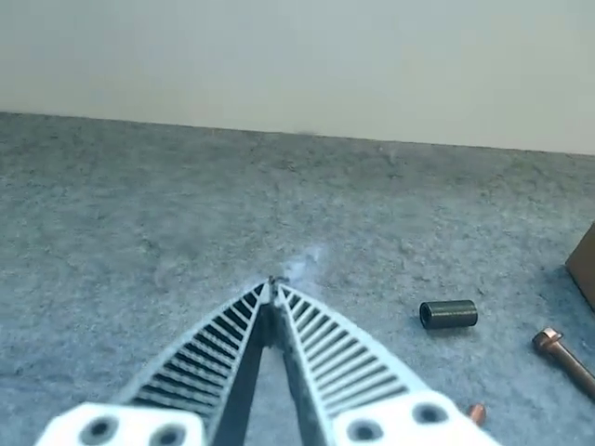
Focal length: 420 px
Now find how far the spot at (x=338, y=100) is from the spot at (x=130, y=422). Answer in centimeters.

41.6

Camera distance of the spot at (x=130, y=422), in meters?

0.070

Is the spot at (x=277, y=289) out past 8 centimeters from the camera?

Yep.

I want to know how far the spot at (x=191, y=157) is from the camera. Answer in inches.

16.3

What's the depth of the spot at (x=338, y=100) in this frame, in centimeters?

44.6

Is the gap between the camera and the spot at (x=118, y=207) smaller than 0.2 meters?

Nope.

